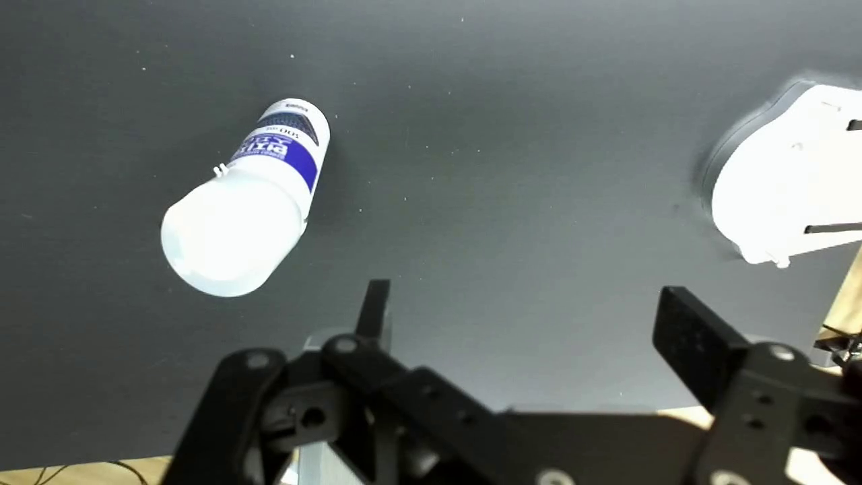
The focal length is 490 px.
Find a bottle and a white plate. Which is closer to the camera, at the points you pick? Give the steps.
Bottle: pixel (277, 148), depth: about 32.6 cm
White plate: pixel (795, 168), depth: about 49.3 cm
Comparison: 32.6 < 49.3
Closer: bottle
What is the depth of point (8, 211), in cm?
46.6
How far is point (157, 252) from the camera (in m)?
0.50
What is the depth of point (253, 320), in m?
0.56
